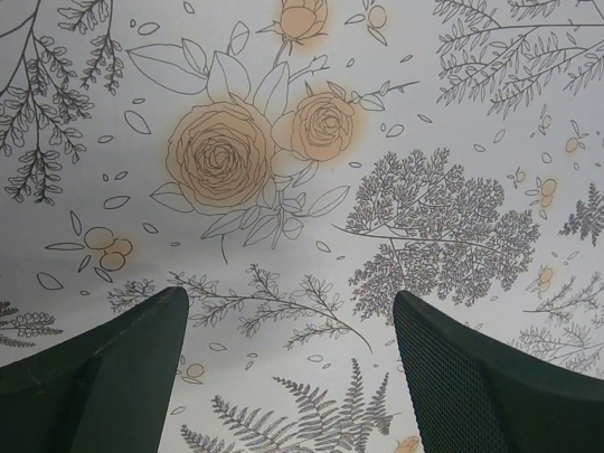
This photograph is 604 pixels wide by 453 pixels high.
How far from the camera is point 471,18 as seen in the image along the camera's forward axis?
18.0 cm

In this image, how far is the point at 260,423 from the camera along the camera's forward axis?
0.693 feet

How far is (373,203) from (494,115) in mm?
71

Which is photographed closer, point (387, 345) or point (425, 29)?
point (425, 29)

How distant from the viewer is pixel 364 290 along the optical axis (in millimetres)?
208

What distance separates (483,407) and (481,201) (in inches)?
6.27

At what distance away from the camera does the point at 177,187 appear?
155 mm

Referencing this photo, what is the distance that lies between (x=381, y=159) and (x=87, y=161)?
4.43 inches

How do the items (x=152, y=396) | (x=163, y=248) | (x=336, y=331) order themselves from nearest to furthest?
(x=152, y=396), (x=163, y=248), (x=336, y=331)

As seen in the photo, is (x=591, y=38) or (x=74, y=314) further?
(x=591, y=38)

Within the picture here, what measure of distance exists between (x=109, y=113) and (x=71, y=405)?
9.6 centimetres

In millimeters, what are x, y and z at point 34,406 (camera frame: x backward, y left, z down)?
(-61, 39, 26)

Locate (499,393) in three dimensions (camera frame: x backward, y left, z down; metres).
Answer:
(-0.071, -0.032, 0.027)

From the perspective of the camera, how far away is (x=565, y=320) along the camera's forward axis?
29.2cm

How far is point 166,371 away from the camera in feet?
0.407

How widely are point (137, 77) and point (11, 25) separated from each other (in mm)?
35

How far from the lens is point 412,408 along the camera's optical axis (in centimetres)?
25.7

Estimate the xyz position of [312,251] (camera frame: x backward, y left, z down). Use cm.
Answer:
(-18.8, -0.4, 1.1)

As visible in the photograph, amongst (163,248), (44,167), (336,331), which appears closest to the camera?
(44,167)

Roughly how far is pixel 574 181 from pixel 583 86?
0.051 meters

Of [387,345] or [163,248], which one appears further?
[387,345]

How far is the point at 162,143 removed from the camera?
148 millimetres

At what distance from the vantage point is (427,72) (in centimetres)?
18.0
